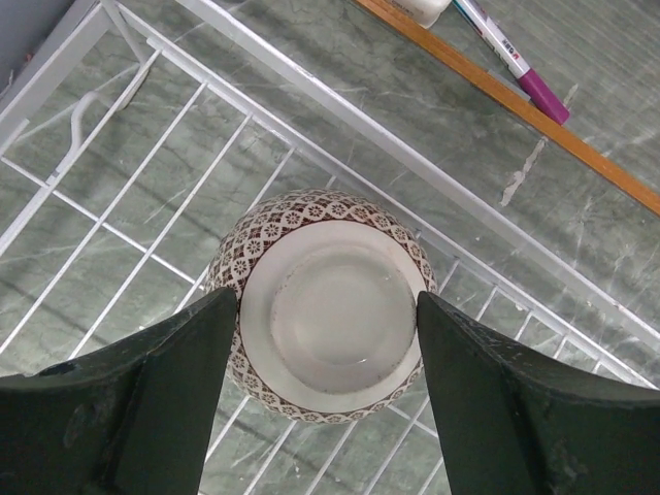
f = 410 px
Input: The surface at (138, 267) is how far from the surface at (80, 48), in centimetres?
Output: about 11.5 centimetres
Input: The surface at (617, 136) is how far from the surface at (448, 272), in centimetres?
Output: about 16.1 centimetres
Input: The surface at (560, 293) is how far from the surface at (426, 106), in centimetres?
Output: about 15.6 centimetres
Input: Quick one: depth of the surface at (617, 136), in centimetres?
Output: about 28.4 centimetres
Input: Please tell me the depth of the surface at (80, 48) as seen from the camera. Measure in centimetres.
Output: about 19.5 centimetres
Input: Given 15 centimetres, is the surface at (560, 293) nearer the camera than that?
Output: no
